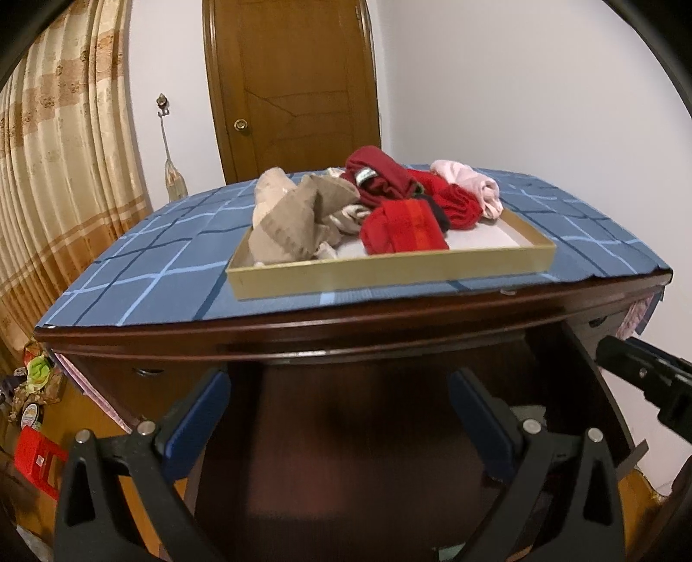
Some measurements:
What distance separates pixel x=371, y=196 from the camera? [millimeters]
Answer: Relative to the camera, pixel x=371, y=196 sits at a depth of 248 millimeters.
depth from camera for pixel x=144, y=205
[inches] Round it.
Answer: From where the picture was taken, pixel x=144, y=205 is about 41 inches away.
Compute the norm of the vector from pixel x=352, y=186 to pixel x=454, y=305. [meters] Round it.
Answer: The estimated distance from pixel x=454, y=305 to pixel x=352, y=186 is 0.13 meters.
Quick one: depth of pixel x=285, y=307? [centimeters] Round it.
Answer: Pixel x=285, y=307 lies at roughly 20 centimeters from the camera.
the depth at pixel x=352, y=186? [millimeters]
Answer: The z-distance from the camera to pixel x=352, y=186 is 214 millimeters.
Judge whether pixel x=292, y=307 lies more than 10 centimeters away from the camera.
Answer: yep
